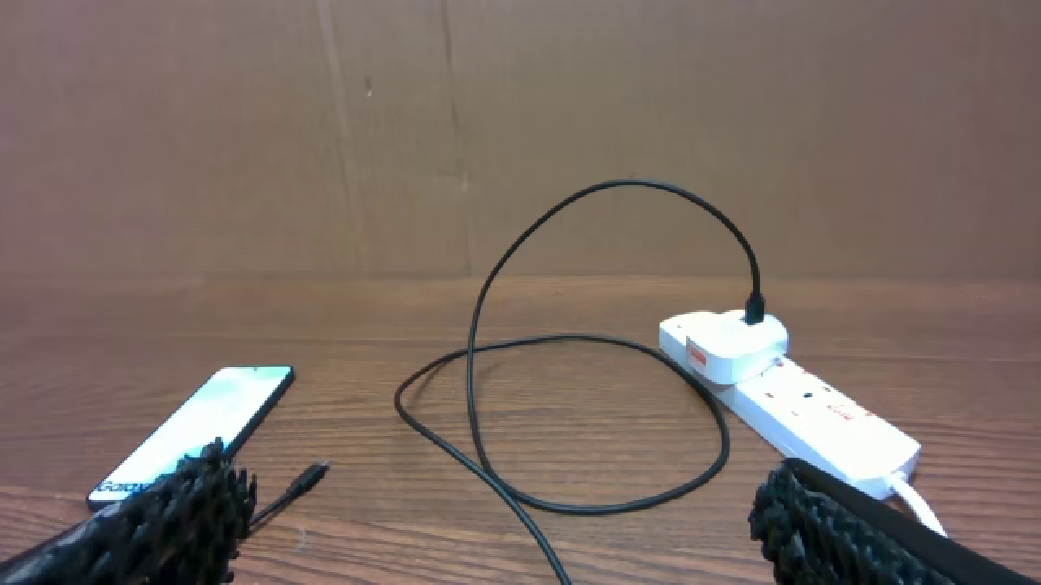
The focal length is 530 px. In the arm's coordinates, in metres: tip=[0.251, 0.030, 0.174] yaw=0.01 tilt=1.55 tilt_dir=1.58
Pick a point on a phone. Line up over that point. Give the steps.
Phone: pixel (222, 413)
Going straight down, the gripper lands: below the picture
Error right in the picture ≈ -0.251 m
Error up in the picture ≈ 0.265 m
Picture right, in the arm's axes = (cos(yaw), sin(yaw)) = (cos(0.01), sin(0.01)) = (1.000, 0.010)
Picture up, in the arm's axes = (-sin(yaw), cos(yaw)) = (-0.010, 1.000)
Move = error right · picture right + error up · picture up = -0.251 · (1.000, 0.010) + 0.265 · (-0.010, 1.000) = (-0.254, 0.262) m
New position = tip + move = (0.251, 0.030) + (-0.254, 0.262) = (-0.003, 0.292) m
Length of the move = √((-0.254)² + 0.262²) = 0.365 m
Lined up before moving (within 0.02 m)? 0.365 ≥ 0.02, so no
